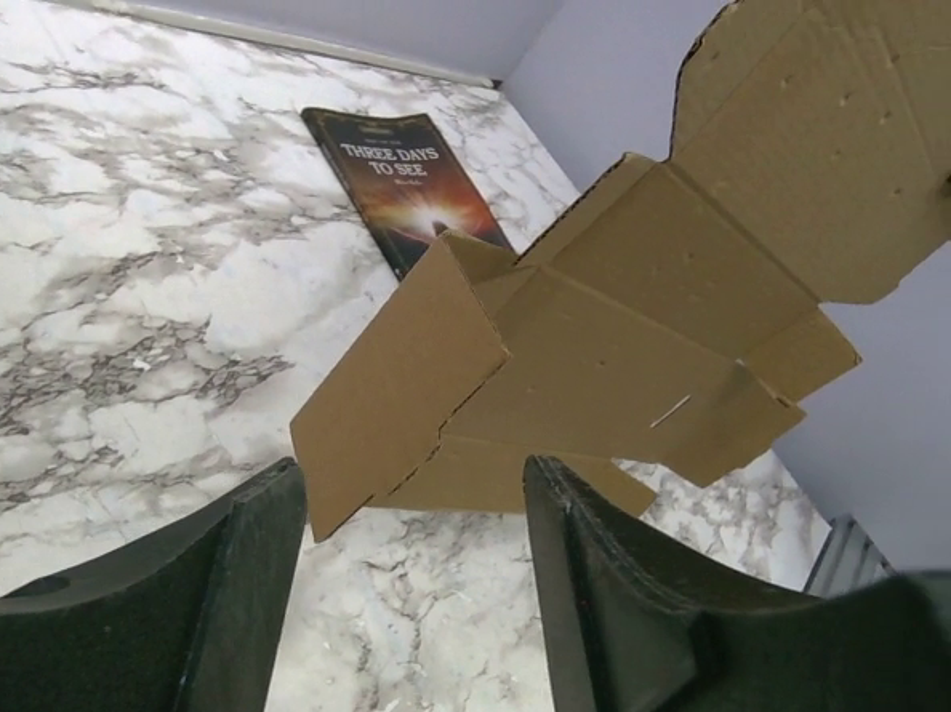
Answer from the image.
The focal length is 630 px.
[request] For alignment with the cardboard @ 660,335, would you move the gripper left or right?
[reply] right
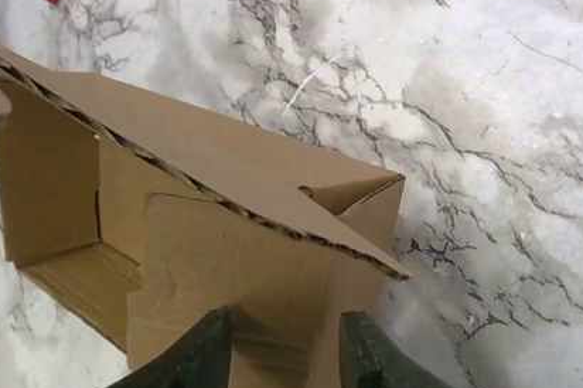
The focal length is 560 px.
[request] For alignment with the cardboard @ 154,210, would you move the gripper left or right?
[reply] left
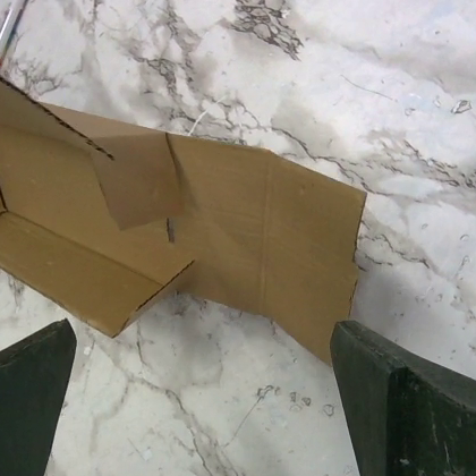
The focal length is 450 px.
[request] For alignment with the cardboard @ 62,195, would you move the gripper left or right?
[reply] left
